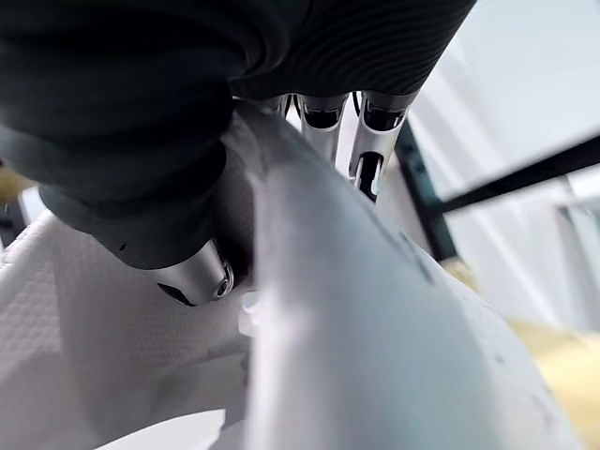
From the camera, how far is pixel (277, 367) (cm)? 6.6 centimeters
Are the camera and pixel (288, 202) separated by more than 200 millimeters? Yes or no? no
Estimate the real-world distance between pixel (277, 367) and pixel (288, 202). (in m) 0.041 meters
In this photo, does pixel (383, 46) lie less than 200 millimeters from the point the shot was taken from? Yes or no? yes
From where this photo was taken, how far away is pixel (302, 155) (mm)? 83 millimeters
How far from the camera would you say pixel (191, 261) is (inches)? 3.2 inches
